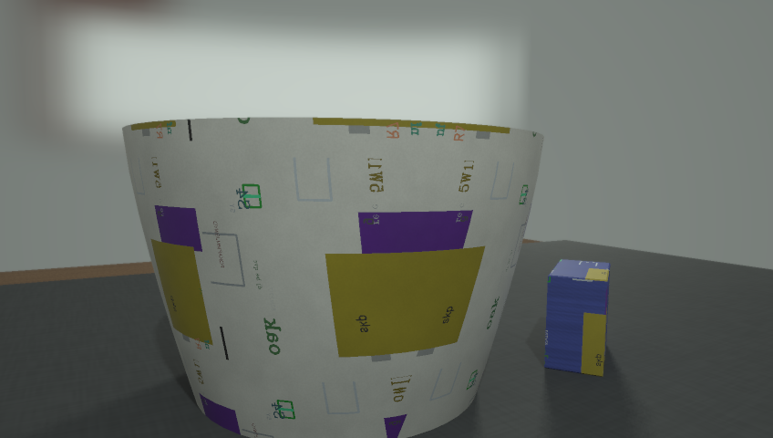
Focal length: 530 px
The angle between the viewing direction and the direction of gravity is 85 degrees.
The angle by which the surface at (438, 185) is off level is 80 degrees.
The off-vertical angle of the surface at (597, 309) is 0 degrees.
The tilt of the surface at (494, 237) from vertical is 12 degrees.
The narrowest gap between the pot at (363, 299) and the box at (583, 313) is 3.4 centimeters.
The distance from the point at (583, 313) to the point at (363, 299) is 18.8 centimeters.
